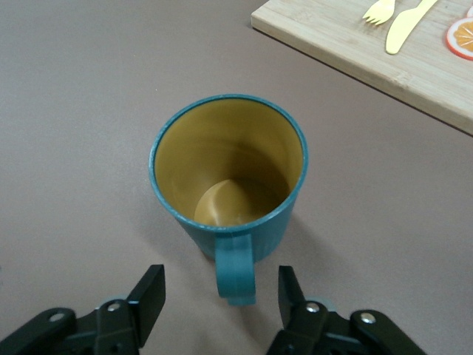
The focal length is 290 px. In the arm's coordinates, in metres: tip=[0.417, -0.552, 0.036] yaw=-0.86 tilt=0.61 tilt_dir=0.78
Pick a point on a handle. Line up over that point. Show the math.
Handle: pixel (236, 277)
Spot straight below the gripper: (220, 289)
Error right in the picture ≈ 0.012 m
Error up in the picture ≈ -0.001 m
Picture right, in the arm's axes = (cos(yaw), sin(yaw)) = (cos(-0.86), sin(-0.86)) = (0.652, -0.758)
Picture up, in the arm's axes = (-sin(yaw), cos(yaw)) = (0.758, 0.652)
Move = error right * picture right + error up * picture up = 0.012 * (0.652, -0.758) + (-0.001) * (0.758, 0.652) = (0.007, -0.010) m
Goal = tip + move = (0.417, -0.552) + (0.007, -0.010) = (0.424, -0.562) m
Distance to move = sqrt(0.007^2 + (-0.010)^2) = 0.012 m
Lined up to begin with (within 0.02 m)? 0.012 < 0.02, so yes
